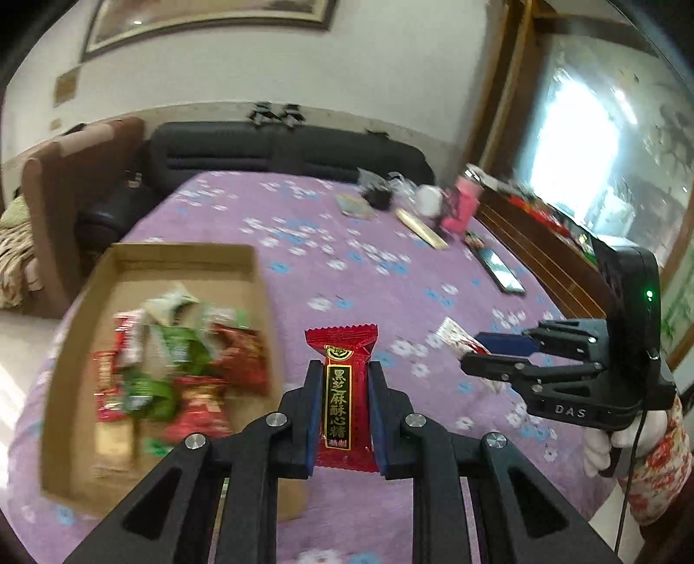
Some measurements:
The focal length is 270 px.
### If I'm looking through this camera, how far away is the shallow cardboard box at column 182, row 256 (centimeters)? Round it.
29

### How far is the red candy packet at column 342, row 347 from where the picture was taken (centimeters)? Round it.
13

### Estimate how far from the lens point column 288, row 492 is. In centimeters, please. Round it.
15

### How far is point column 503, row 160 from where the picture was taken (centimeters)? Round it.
125

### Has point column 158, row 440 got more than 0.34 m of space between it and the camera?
no

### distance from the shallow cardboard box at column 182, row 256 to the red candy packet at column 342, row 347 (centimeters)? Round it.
27

